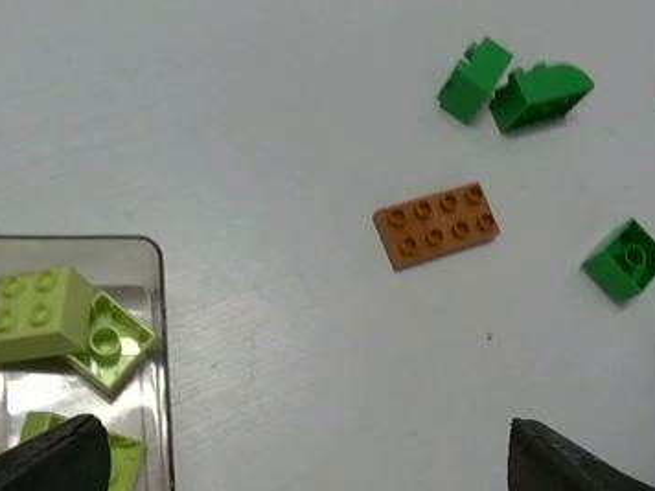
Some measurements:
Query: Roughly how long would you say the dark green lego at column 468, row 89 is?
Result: 44 mm
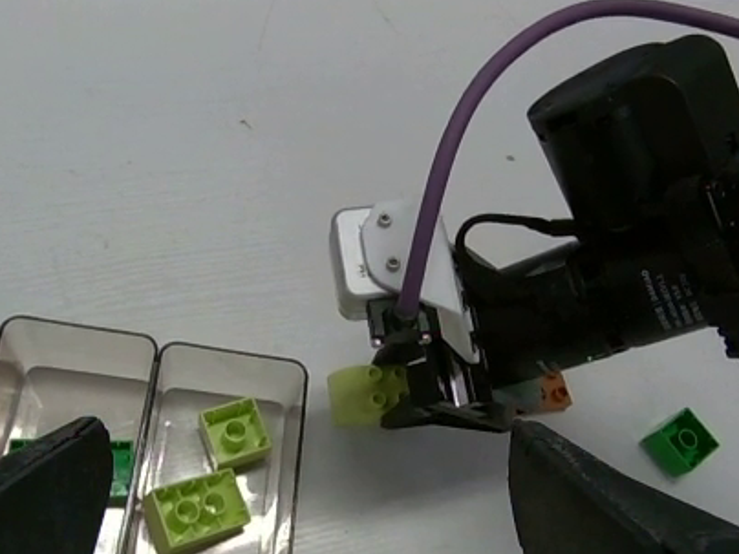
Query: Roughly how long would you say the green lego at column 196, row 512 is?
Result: 52 mm
